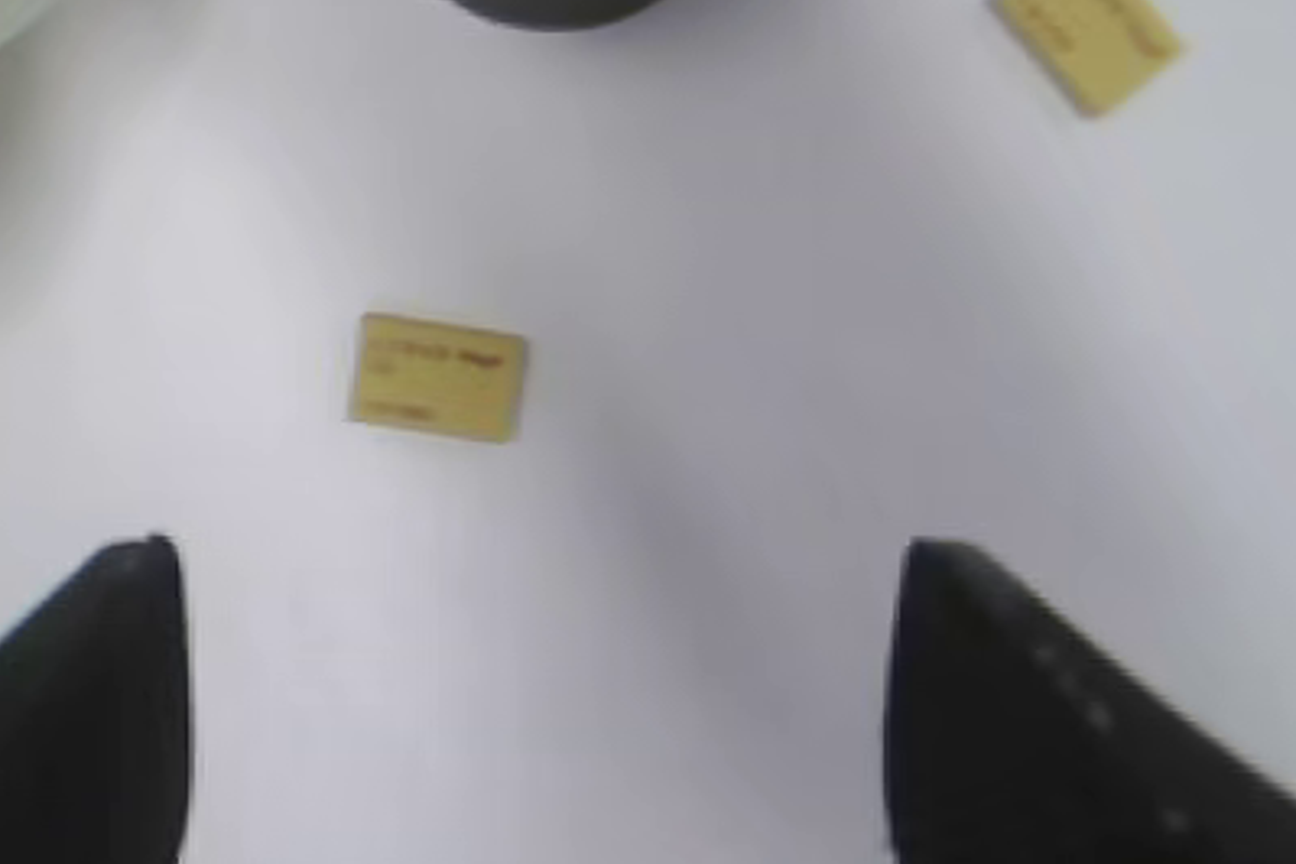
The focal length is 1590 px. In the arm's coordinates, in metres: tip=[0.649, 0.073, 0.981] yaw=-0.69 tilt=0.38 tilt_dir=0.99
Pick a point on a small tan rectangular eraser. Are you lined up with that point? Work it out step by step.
Small tan rectangular eraser: at (443, 381)
Where the gripper would land: (557, 407)
Error right in the picture ≈ -0.021 m
Error up in the picture ≈ 0.006 m
Picture right, in the arm's axes = (cos(yaw), sin(yaw)) = (cos(-0.69), sin(-0.69)) = (0.771, -0.637)
Picture up, in the arm's axes = (-sin(yaw), cos(yaw)) = (0.637, 0.771)
Move = error right × picture right + error up × picture up = -0.021 × (0.771, -0.637) + 0.006 × (0.637, 0.771) = (-0.012, 0.018) m
New position = tip + move = (0.649, 0.073) + (-0.012, 0.018) = (0.637, 0.091) m
Distance to move = √((-0.012)² + 0.018²) = 0.022 m
Lined up (within 0.02 m)? 0.022 ≥ 0.02, so no
